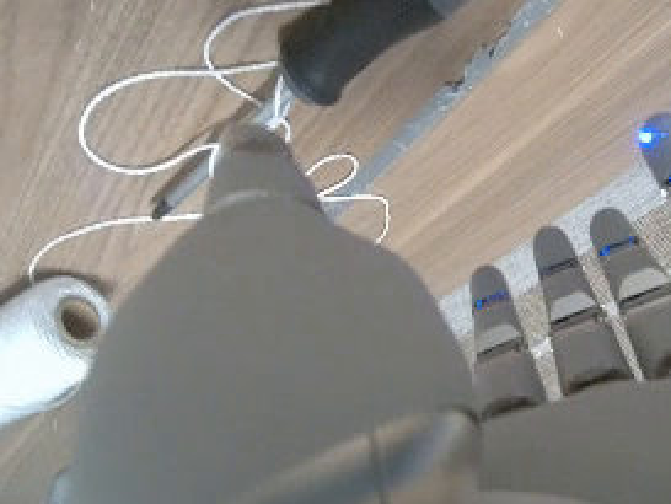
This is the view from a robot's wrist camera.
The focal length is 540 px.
Can you tell how far the spot at <84, 229> is from the camera?
Answer: 289 mm
How far does the spool @ <3, 362> lie from the point of view of this shot?
Answer: 320 mm
depth of the spot at <141, 146>
Answer: 248 mm
which one closer to camera, the spot at <55, 252> or the spot at <640, 6>?
Answer: the spot at <640, 6>
Please verify whether the lens is less than 400 mm from the spot at <293, 141>. Reply YES or NO.
Answer: YES
From the spot at <102, 220>, how far is the spool @ <3, 362>?
Answer: 95 mm
